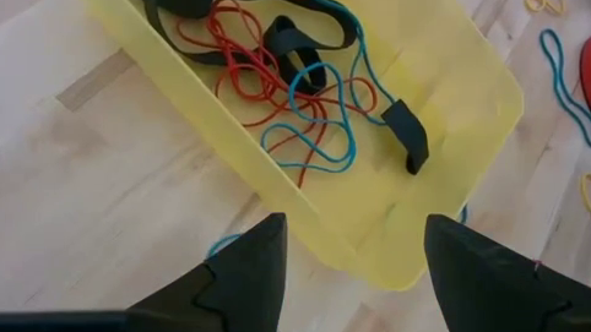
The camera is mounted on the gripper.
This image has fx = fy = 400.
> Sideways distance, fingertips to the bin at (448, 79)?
0.092 m to the right to line up with the bin.
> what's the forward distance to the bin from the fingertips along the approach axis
About 0.230 m, forward only.
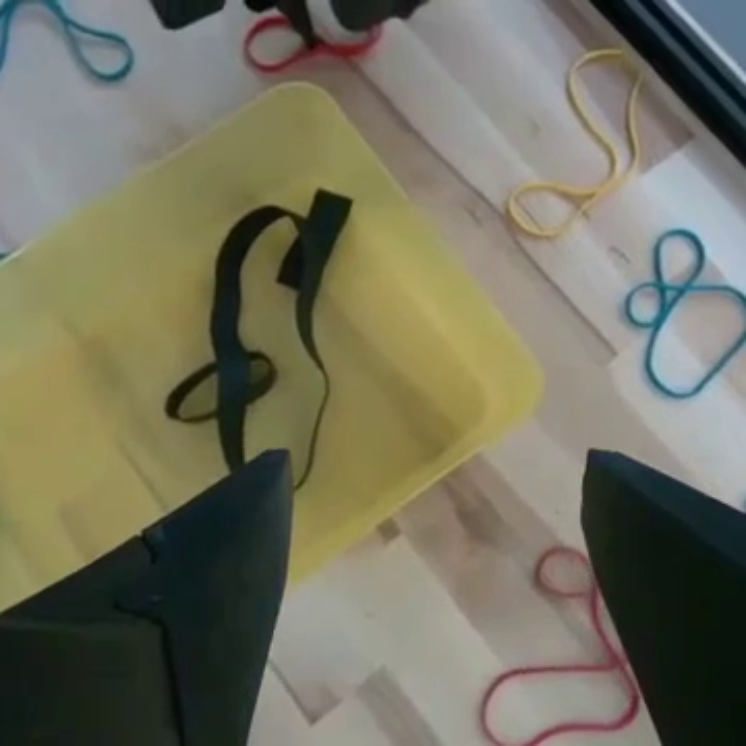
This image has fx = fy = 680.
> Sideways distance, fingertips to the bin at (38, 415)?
0.186 m to the left to line up with the bin at (38, 415).
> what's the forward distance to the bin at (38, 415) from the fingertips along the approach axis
About 0.213 m, forward only.
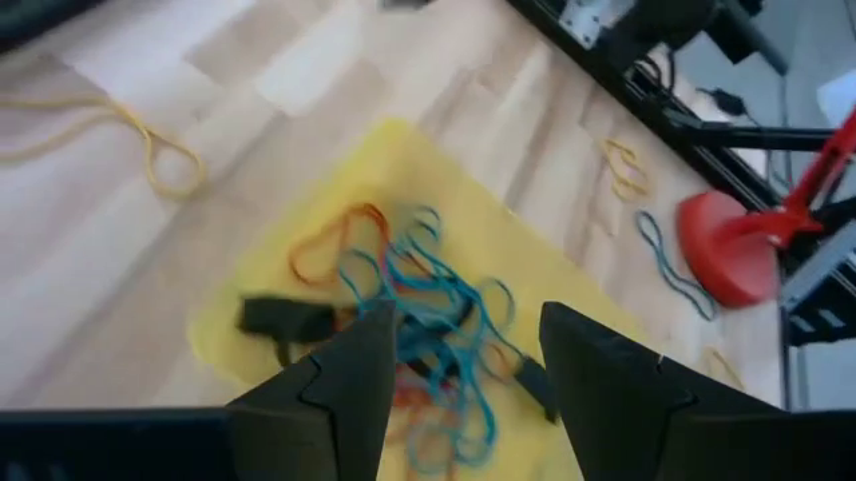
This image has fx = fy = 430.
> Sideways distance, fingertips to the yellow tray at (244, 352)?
0.119 m to the left to line up with the yellow tray at (244, 352).
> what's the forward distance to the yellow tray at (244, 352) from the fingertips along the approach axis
About 0.116 m, forward only.
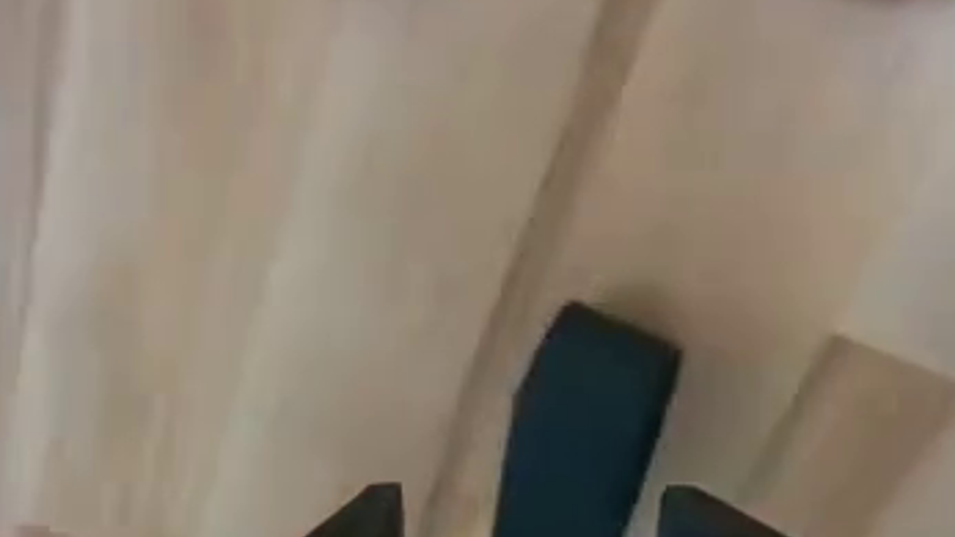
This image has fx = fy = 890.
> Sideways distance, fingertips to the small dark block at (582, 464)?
0.009 m to the right to line up with the small dark block at (582, 464).
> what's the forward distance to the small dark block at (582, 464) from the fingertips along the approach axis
About 0.026 m, forward only.
